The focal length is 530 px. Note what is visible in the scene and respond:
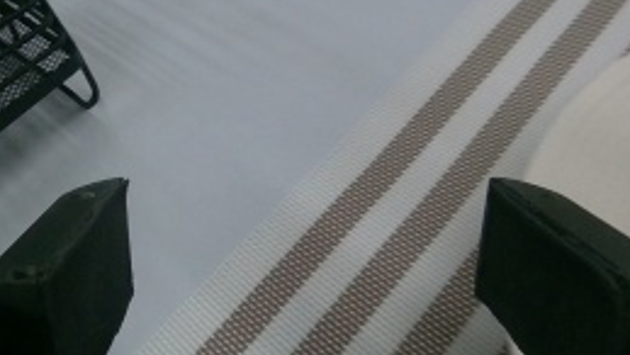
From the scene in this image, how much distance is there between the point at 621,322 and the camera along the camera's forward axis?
2.81 inches

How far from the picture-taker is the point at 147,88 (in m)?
0.219

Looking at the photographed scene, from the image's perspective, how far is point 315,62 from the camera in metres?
0.222

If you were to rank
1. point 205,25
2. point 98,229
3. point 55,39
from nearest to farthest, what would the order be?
1. point 98,229
2. point 55,39
3. point 205,25

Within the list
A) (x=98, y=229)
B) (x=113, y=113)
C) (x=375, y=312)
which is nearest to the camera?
(x=98, y=229)

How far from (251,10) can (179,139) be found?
0.249 ft

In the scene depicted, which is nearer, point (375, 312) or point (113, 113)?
point (375, 312)

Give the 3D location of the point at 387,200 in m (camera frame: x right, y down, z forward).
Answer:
(0.024, 0.008, 0.185)

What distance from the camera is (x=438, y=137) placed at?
0.198m

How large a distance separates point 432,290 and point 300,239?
0.146 ft

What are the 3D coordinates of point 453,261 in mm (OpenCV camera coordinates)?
(43, 27, 172)

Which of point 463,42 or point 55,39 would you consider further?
point 463,42

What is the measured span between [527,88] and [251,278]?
0.412 ft

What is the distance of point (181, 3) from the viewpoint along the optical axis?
247 millimetres

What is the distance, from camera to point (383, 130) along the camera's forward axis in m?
0.201

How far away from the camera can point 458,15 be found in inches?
9.10

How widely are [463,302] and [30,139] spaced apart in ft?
0.580

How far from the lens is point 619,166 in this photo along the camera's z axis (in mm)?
153

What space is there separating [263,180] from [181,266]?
42 millimetres

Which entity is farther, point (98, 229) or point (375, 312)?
point (375, 312)

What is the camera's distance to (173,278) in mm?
173

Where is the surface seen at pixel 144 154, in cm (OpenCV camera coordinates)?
(-6.7, -0.9, 20.1)

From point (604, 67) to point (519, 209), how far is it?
0.149 metres
